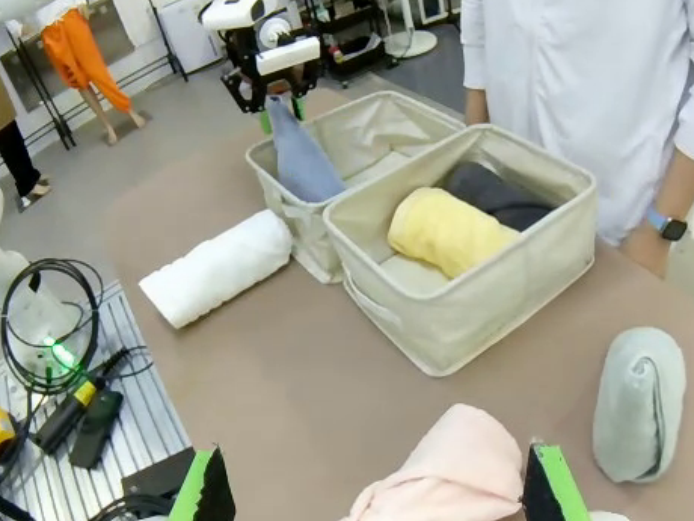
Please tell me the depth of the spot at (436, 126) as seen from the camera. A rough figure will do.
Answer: Around 839 mm.
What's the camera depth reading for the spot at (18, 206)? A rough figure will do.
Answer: Roughly 3355 mm.
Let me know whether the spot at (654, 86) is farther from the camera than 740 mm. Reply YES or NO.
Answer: NO
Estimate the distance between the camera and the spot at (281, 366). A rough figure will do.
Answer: Its depth is about 688 mm.
